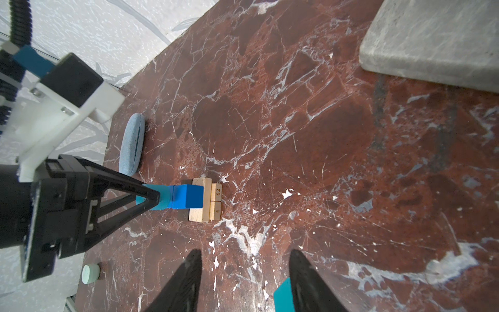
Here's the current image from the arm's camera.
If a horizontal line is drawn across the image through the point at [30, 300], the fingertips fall above it.
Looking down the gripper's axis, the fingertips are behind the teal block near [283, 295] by 42mm.
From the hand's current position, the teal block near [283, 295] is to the right.
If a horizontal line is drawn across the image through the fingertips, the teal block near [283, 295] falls below it.
